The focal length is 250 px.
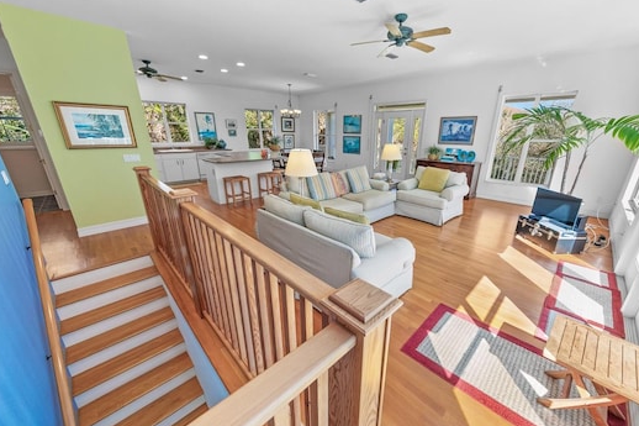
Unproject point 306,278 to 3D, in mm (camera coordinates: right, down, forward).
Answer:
(-34, 219, 842)

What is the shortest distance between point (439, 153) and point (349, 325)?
6025 millimetres

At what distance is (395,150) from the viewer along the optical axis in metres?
4.52

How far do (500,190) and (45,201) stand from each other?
8.91 meters

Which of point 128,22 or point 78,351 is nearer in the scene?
point 78,351

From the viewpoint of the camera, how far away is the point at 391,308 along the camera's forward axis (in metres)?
0.65

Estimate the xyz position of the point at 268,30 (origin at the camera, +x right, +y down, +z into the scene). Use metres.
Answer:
(-0.63, -2.38, 3.37)

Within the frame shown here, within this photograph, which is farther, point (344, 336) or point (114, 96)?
point (114, 96)

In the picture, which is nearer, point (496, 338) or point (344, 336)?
point (344, 336)

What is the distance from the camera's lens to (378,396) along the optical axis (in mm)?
786

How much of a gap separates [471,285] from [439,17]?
119 inches

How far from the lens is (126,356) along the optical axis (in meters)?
2.31

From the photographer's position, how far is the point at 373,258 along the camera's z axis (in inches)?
78.0

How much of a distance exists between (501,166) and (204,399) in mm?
6200

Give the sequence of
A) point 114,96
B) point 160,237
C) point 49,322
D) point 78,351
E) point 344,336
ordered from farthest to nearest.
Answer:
point 114,96, point 160,237, point 78,351, point 49,322, point 344,336

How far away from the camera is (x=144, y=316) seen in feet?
8.52

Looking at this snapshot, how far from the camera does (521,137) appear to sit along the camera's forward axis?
4.65 metres

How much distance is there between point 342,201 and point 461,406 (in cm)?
282

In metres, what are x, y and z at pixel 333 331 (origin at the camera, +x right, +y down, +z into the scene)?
(0.04, 0.32, 0.67)

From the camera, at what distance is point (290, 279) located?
0.84 metres

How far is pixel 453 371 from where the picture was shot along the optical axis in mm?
1573

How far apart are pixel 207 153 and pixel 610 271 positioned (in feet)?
25.8

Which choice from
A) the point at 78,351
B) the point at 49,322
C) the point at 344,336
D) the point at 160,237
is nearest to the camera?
the point at 344,336
